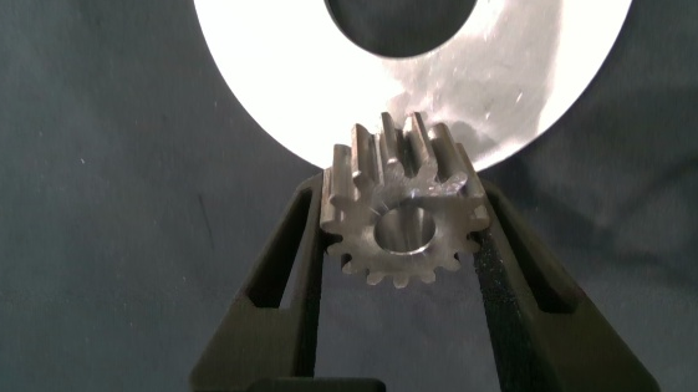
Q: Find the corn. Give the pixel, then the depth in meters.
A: No corn in view
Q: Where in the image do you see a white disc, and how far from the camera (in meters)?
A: [263, 90], 0.147 m
